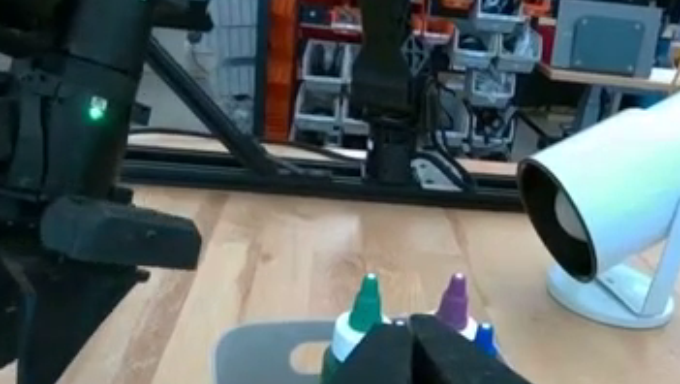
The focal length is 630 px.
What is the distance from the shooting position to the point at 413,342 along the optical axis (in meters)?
0.09

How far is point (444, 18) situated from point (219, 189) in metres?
1.69

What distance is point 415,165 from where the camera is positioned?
0.71 m

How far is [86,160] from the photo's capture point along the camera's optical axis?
0.28 meters

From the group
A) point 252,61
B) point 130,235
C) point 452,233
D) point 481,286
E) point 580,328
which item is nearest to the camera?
point 130,235

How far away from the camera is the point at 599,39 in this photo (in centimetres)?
212.0

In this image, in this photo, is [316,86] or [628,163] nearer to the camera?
[628,163]

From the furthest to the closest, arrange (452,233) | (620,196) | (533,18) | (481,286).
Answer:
1. (533,18)
2. (452,233)
3. (481,286)
4. (620,196)

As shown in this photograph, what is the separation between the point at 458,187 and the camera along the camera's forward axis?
700 millimetres

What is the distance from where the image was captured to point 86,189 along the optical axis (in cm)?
28.3

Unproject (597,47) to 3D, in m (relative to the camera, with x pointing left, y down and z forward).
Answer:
(-0.870, -0.485, 2.127)

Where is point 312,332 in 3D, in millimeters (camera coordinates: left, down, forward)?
(14, 75, 329)

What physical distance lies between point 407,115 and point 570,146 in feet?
0.74

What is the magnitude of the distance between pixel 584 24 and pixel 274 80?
1.16 metres

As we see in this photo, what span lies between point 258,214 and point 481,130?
1.74 m

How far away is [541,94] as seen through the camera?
8.144 feet

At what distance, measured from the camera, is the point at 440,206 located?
687 millimetres

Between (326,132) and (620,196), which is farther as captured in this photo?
(326,132)

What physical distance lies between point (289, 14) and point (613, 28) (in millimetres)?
1129

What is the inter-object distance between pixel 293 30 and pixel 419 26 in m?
0.48

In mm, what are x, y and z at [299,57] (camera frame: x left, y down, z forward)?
(152, -502, 2387)

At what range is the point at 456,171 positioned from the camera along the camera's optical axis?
0.71 meters

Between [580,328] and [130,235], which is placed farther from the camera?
[580,328]
